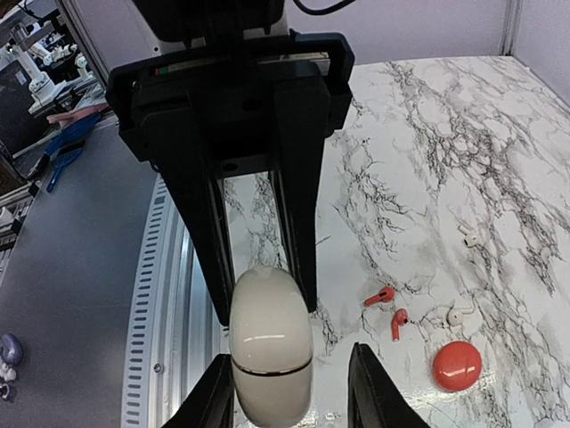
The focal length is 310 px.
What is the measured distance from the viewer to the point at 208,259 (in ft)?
0.321

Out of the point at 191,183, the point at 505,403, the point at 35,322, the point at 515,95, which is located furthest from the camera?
the point at 515,95

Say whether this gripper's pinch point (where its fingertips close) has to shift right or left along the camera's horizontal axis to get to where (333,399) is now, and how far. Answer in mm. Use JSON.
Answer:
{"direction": "right", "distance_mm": 52}

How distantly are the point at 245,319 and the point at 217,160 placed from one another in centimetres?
8.4

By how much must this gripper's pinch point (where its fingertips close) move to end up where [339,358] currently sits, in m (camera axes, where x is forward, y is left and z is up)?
(0.179, -0.060, -0.090)

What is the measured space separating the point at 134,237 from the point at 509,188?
0.546 metres

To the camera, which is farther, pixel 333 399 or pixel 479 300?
pixel 479 300

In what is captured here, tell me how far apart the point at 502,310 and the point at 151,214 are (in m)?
0.484

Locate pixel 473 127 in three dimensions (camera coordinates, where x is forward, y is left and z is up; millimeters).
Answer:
(421, -322, 138)

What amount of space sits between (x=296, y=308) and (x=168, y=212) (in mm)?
394

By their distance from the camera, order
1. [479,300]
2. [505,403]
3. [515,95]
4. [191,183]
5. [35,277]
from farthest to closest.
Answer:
[515,95], [35,277], [479,300], [505,403], [191,183]

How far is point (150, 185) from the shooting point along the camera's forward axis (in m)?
0.486

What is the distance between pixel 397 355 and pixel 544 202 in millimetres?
300

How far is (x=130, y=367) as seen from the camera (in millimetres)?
304

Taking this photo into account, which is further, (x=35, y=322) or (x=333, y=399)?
(x=35, y=322)

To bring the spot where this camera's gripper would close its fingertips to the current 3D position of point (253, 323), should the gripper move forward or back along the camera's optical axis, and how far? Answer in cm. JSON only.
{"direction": "back", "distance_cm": 1.7}

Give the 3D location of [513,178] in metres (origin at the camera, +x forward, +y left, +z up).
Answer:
(0.348, -0.338, 0.048)

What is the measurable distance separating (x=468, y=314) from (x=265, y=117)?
0.952 feet

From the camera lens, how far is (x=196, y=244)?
9.8cm

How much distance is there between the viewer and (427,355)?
25.3 cm

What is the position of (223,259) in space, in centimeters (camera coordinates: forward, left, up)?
(10.2, 1.8, -1.6)

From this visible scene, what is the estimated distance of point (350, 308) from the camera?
0.989 ft

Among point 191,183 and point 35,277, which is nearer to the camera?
point 191,183

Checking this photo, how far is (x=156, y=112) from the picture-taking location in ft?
0.306

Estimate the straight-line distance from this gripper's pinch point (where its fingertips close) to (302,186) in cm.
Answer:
6.1

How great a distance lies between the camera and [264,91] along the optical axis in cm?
10.3

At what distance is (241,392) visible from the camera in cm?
7.1
